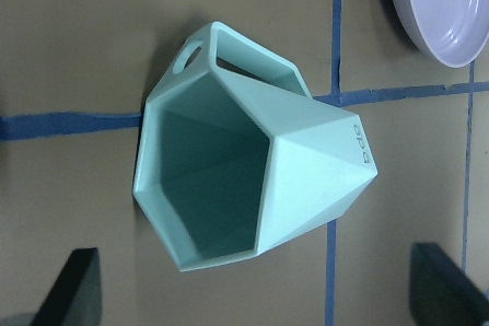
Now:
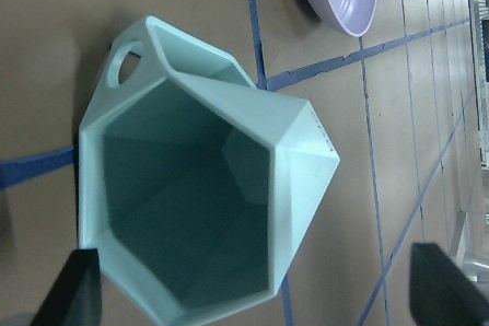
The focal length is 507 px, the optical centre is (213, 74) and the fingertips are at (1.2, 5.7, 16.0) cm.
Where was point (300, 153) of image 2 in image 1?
[312, 152]
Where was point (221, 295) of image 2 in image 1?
[228, 252]
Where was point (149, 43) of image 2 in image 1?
[207, 43]
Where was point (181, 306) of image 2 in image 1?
[198, 254]
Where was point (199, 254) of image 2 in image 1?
[228, 223]
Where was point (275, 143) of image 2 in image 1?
[276, 136]
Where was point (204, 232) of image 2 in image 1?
[239, 207]
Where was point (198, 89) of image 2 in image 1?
[231, 84]
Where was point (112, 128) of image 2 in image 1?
[170, 105]
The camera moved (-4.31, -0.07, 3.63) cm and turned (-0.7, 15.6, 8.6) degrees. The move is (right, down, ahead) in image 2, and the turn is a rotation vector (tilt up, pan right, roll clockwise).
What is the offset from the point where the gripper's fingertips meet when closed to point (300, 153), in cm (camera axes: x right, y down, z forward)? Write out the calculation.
Match in image 1: (312, 152)
Lens distortion: small
With the camera's turn undone = (312, 152) rotated by (0.7, -15.6, -8.6) degrees = (183, 139)
Parallax in x = 183 − 300 = -117 px
Pixels from centre = 183 − 213 = -30 px
Depth = (focal length × move right − pixels from centre × move ahead) ÷ parallax = (507 × (-4.31) − (-30) × 3.63) ÷ (-117) = (-2185.17 − (-108.9)) ÷ (-117) = -2076.27 ÷ (-117) = 17.7 cm
Right of the camera = (x − centre x) × depth ÷ focal length = (300 − 213) × 17.7 ÷ 507 = 3.0 cm
Down from the camera = (y − centre y) × depth ÷ focal length = (153 − 74) × 17.7 ÷ 507 = 2.8 cm
From the fingertips = (right, down, depth) − fingertips = (3.0, 2.8, 17.7) − (1.2, 5.7, 16.0) = (1.8, -2.9, 1.7) cm
If I closed now, would that point be between the fingertips? no
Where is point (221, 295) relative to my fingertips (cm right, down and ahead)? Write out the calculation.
Match in image 1: (228, 252)
Lens distortion: small
With the camera's turn undone = (228, 252) rotated by (0.7, -15.6, -8.6) degrees = (115, 255)
Parallax in x = 115 − 221 = -106 px
Pixels from centre = 115 − 213 = -98 px
Depth = (focal length × move right − pixels from centre × move ahead) ÷ parallax = (507 × (-4.31) − (-98) × 3.63) ÷ (-106) = (-2185.17 − (-355.74)) ÷ (-106) = -1829.43 ÷ (-106) = 17.3 cm
Right of the camera = (x − centre x) × depth ÷ focal length = (221 − 213) × 17.3 ÷ 507 = 0.3 cm
Down from the camera = (y − centre y) × depth ÷ focal length = (295 − 74) × 17.3 ÷ 507 = 7.5 cm
From the fingertips = (right, down, depth) − fingertips = (0.3, 7.5, 17.3) − (1.2, 5.7, 16.0) = (-0.9, 1.8, 1.3) cm
If I closed now, would that point be between the fingertips? no
